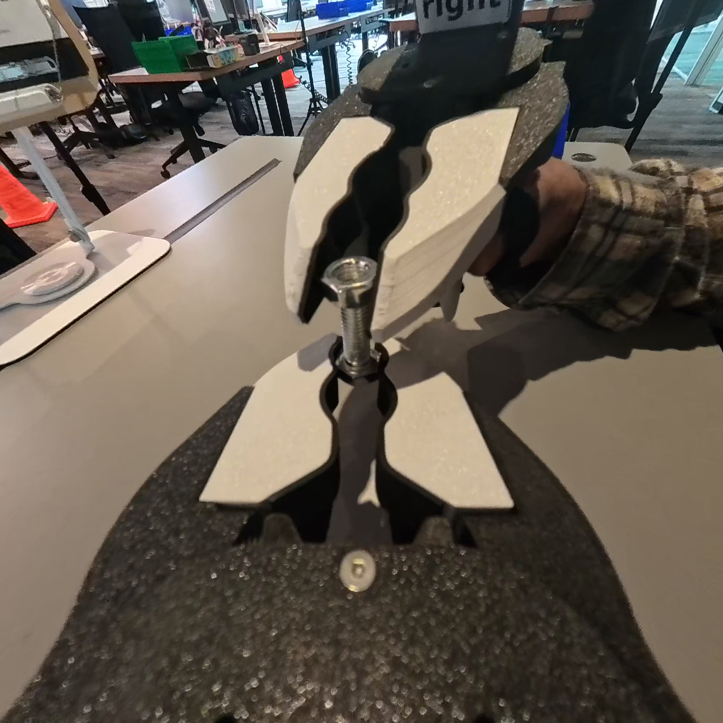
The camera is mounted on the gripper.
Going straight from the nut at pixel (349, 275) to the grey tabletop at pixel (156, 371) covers 25.0 cm.
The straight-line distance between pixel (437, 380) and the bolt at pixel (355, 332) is 3.1 cm.
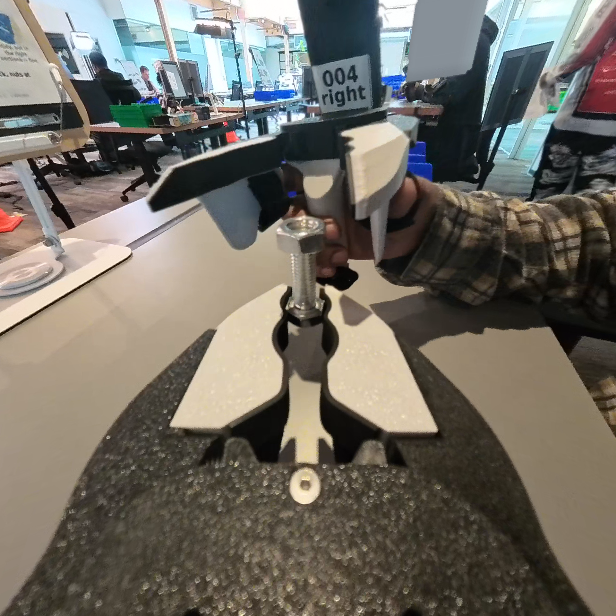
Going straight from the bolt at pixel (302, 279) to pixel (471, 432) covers 7.0 cm.
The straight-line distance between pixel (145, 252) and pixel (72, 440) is 30.4 cm.
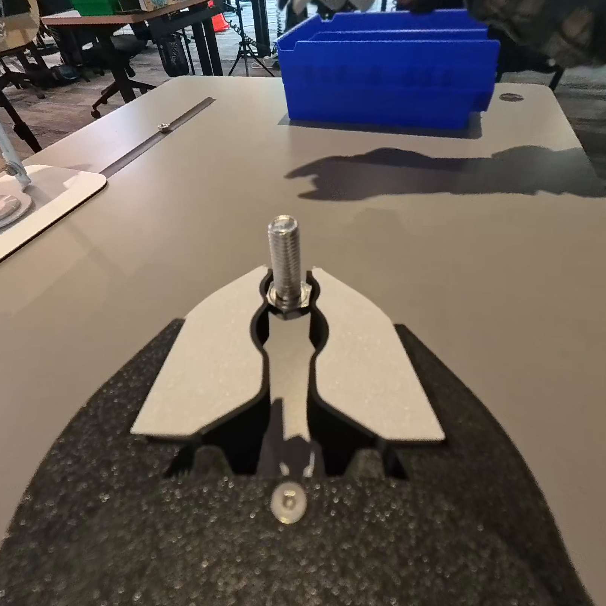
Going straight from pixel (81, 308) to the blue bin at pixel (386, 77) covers 45.5 cm.
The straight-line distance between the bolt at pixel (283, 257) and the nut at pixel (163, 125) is 52.9 cm.
